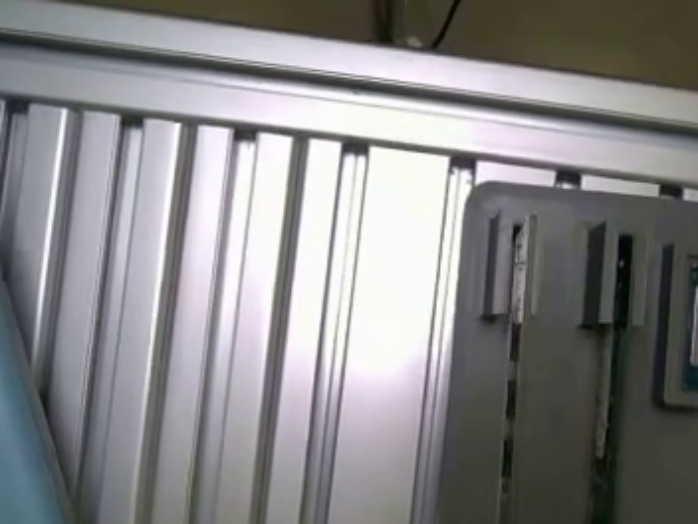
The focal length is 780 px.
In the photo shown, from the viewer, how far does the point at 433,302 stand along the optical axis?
0.284 meters

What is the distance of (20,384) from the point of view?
0.248 meters

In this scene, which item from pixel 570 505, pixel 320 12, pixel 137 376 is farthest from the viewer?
pixel 320 12

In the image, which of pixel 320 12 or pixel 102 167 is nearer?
pixel 102 167

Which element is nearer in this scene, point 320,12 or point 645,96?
point 645,96

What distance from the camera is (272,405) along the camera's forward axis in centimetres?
28.1

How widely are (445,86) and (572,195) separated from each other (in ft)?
0.201

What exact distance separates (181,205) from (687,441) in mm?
200

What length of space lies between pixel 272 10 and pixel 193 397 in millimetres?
1026

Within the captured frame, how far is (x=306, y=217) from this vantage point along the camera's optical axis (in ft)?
0.952

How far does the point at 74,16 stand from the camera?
29.8 cm

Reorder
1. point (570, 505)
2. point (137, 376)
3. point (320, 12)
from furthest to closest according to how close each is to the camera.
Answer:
point (320, 12), point (137, 376), point (570, 505)

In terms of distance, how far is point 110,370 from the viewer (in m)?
0.284

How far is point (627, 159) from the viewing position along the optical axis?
0.942 feet

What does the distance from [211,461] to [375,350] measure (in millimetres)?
71

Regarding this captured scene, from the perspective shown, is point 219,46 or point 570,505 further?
point 219,46

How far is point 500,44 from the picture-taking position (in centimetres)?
118.8

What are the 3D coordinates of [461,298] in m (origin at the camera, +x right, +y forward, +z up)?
(0.040, 0.277, -0.013)

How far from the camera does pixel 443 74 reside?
0.961 feet

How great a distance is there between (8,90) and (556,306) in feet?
0.681

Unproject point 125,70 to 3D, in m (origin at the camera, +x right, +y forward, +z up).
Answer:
(-0.080, 0.301, 0.068)

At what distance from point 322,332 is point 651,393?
0.395 feet

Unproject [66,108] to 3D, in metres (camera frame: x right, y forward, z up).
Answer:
(-0.099, 0.295, 0.053)
